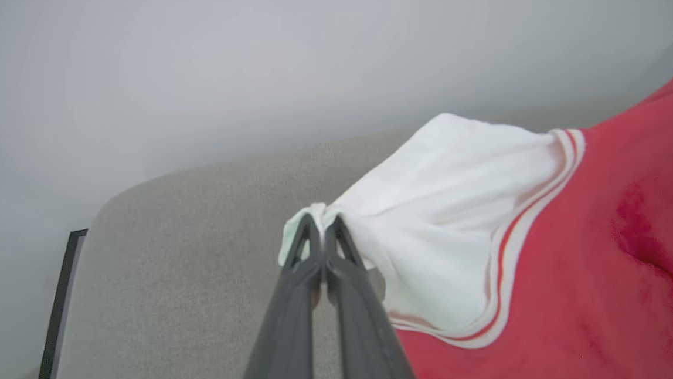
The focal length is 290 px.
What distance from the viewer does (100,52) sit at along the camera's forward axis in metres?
0.355

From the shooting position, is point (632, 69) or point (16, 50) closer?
point (16, 50)

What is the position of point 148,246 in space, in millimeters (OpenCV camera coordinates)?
(-236, 71, 354)

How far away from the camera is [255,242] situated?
1.103ft

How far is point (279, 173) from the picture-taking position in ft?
1.269

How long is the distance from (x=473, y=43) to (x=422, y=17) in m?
0.092

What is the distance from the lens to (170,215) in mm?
373

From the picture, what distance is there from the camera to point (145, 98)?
42.6 centimetres

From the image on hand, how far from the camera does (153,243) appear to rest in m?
0.355

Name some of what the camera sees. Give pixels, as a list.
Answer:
- garment (595,267)

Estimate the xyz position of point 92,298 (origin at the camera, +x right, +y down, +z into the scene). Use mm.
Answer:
(-291, 132, 333)

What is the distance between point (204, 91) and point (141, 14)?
0.126 metres

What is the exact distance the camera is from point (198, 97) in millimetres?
437

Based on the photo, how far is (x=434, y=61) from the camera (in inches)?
16.72

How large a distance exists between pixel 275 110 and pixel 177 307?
1.038 feet

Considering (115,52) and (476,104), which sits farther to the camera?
(476,104)

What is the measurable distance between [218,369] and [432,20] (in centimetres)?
46.7

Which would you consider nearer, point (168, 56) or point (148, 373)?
point (148, 373)
